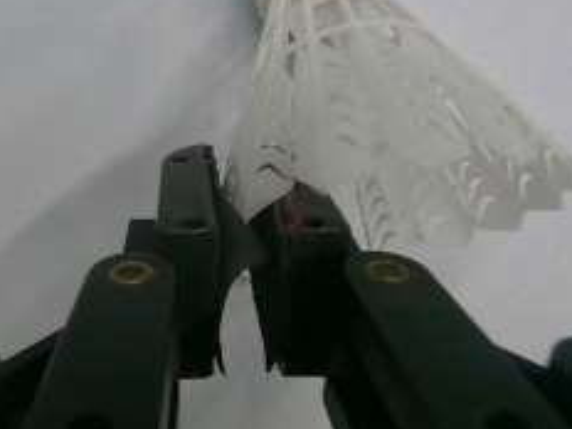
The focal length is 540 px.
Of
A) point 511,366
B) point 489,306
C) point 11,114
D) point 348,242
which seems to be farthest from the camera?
point 489,306

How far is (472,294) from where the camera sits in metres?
0.14

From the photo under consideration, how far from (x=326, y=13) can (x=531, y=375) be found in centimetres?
6.6

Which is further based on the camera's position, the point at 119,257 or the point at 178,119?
the point at 178,119

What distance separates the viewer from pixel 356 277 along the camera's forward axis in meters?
0.08

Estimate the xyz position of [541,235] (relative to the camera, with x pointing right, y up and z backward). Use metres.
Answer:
(0.062, -0.005, -0.143)

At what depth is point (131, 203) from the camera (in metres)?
0.12

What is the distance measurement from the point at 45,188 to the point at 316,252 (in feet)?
0.21

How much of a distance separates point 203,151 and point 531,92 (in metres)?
0.09

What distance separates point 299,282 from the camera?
84 mm

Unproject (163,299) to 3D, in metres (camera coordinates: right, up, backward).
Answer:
(-0.016, -0.011, -0.070)

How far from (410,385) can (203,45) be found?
3.60 inches

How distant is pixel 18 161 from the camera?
0.357 feet

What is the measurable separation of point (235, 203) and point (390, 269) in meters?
0.03

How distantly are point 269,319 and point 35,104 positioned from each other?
6.9 cm

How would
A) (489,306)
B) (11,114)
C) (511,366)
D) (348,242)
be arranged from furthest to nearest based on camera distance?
(489,306), (11,114), (348,242), (511,366)

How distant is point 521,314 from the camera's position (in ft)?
0.46

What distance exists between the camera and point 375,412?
2.88 inches

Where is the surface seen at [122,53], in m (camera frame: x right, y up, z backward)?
(-0.037, 0.037, -0.117)

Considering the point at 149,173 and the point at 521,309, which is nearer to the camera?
the point at 149,173

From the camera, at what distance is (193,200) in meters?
0.09

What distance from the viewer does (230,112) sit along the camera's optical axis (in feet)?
0.41

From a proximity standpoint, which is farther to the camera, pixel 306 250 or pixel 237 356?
pixel 237 356
